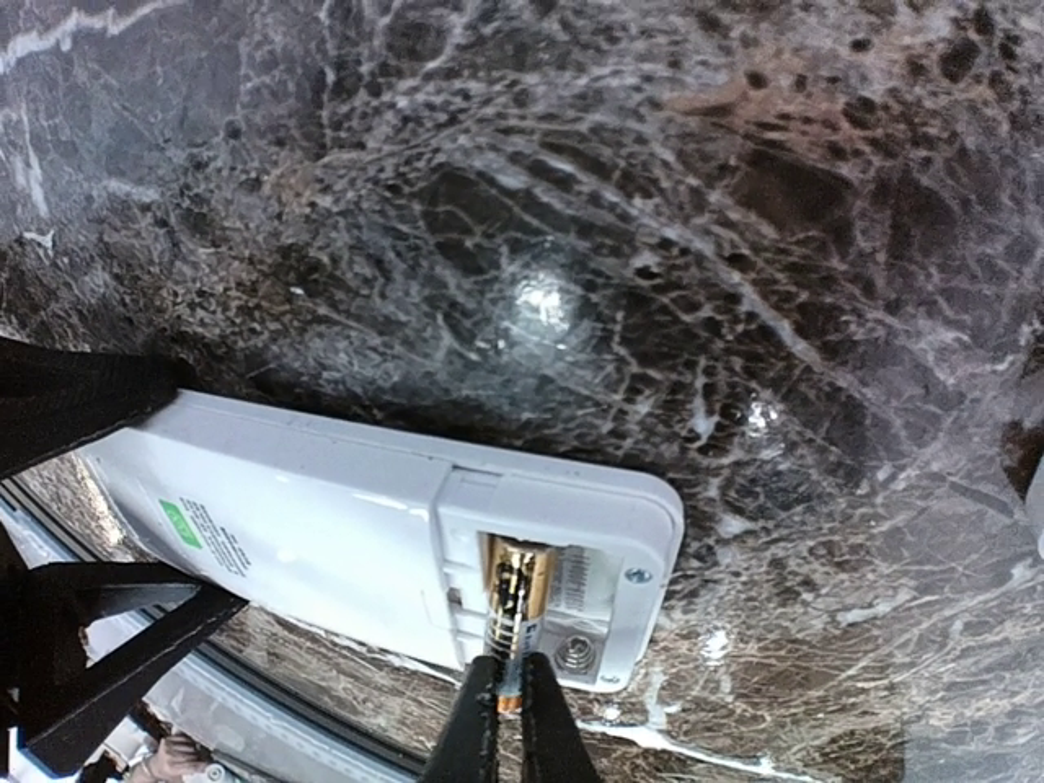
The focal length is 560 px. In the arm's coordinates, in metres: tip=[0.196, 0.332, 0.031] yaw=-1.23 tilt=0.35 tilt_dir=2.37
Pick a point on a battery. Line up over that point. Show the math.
Battery: pixel (519, 566)
Going straight down, the gripper lands at: (538, 596)
Error right in the picture ≈ 0.000 m
Error up in the picture ≈ 0.028 m
Picture right, in the arm's axes = (cos(yaw), sin(yaw)) = (cos(-1.23), sin(-1.23)) = (0.334, -0.942)
Picture up, in the arm's axes = (-sin(yaw), cos(yaw)) = (0.942, 0.334)
Move = error right × picture right + error up × picture up = 0.000 × (0.334, -0.942) + 0.028 × (0.942, 0.334) = (0.026, 0.009) m
New position = tip + move = (0.196, 0.332) + (0.026, 0.009) = (0.222, 0.341) m
Length of the move = √(0.026² + 0.009²) = 0.028 m
Lined up to begin with (within 0.02 m)? 0.028 ≥ 0.02, so no
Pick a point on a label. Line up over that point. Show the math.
Label: pixel (190, 517)
Going straight down, the gripper lands at: (538, 596)
Error right in the picture ≈ -0.072 m
Error up in the picture ≈ 0.016 m
Picture right, in the arm's axes = (cos(yaw), sin(yaw)) = (cos(-1.23), sin(-1.23)) = (0.334, -0.942)
Picture up, in the arm's axes = (-sin(yaw), cos(yaw)) = (0.942, 0.334)
Move = error right × picture right + error up × picture up = -0.072 × (0.334, -0.942) + 0.016 × (0.942, 0.334) = (-0.009, 0.073) m
New position = tip + move = (0.196, 0.332) + (-0.009, 0.073) = (0.187, 0.405) m
Length of the move = √((-0.009)² + 0.073²) = 0.074 m
Lined up to begin with (within 0.02 m)? 0.074 ≥ 0.02, so no
